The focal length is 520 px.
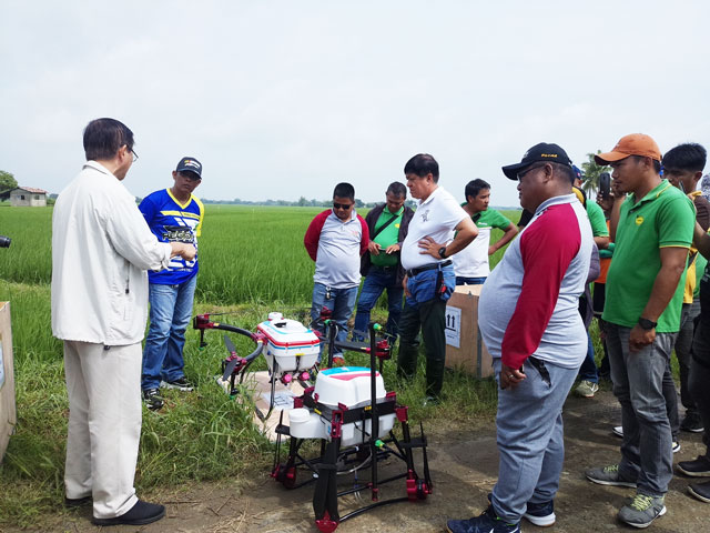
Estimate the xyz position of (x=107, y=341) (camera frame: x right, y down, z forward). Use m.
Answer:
(-1.12, 0.34, 2.35)

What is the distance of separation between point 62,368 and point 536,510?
3.65m

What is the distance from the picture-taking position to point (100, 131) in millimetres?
2486

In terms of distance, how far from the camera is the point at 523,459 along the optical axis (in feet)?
7.52

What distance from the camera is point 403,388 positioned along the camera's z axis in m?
4.23

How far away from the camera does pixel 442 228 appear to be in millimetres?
3795

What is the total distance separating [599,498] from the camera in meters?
2.87

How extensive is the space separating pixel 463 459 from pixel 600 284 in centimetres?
231

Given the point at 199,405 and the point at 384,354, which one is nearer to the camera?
the point at 384,354

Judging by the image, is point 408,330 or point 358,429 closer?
point 358,429

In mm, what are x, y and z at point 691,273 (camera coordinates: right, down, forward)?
(2278, 49, 3518)

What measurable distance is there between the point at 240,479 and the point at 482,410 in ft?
6.55

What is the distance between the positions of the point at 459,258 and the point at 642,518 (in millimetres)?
3144

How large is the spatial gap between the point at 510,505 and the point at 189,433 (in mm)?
2017

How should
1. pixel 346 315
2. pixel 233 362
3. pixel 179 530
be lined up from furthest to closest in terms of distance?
1. pixel 346 315
2. pixel 233 362
3. pixel 179 530

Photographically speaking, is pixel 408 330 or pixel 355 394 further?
pixel 408 330

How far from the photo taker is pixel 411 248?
3.94 m

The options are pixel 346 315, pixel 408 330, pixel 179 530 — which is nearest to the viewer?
pixel 179 530

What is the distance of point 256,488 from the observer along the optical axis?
289 centimetres

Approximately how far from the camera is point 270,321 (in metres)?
3.46

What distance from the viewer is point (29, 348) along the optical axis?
14.8ft

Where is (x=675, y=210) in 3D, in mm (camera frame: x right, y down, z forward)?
(1544, -270, 2508)

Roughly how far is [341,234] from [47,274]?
7262 mm
